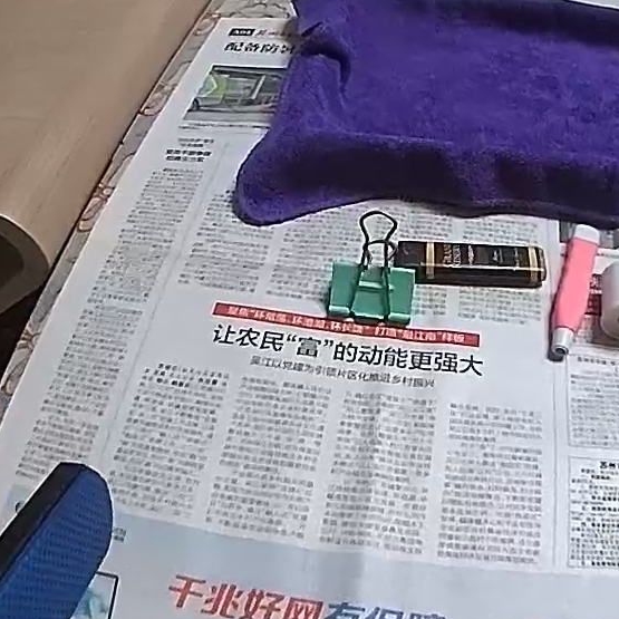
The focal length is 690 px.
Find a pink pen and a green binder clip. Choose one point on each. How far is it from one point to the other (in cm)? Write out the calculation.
Pink pen: pixel (578, 262), depth ≈ 36.2 cm
Green binder clip: pixel (367, 288), depth ≈ 34.8 cm
Difference across the image ≈ 11.3 cm
Depth difference = 36.2 − 34.8 = 1.4 cm
Total distance = √(difference across the image² + depth difference²) = √(11.3² + 1.4²) = 11.4 cm
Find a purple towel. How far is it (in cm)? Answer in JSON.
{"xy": [479, 102], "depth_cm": 46.6}
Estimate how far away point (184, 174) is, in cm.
41.1
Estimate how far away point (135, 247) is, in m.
0.369
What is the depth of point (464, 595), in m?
0.256
